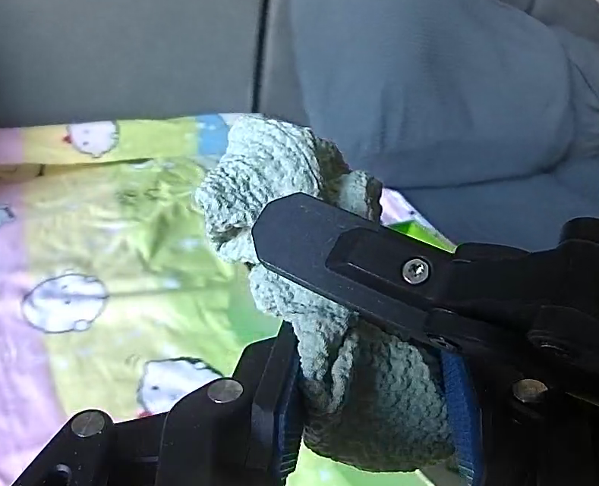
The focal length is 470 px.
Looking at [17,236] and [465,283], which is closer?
[465,283]

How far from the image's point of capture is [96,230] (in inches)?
17.98

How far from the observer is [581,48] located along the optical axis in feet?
3.187

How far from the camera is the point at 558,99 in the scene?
32.53 inches

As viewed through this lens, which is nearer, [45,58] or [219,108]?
[45,58]

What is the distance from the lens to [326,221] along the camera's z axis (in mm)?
95

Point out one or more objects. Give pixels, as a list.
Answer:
- green knitted cloth (270, 167)

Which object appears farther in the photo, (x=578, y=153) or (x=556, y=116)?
(x=578, y=153)

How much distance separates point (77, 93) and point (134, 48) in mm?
98

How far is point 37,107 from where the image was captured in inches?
20.37

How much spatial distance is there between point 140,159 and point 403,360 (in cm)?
55.4

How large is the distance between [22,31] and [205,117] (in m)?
0.290

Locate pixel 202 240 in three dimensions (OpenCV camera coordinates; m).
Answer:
(-0.101, -0.001, 0.479)

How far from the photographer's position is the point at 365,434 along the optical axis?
103mm

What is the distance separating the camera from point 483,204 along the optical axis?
0.716m

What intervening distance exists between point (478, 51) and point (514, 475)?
2.420ft

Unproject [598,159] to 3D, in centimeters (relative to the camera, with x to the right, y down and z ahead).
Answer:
(88.3, -23.2, 117.6)

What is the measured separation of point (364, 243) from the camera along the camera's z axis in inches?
3.45
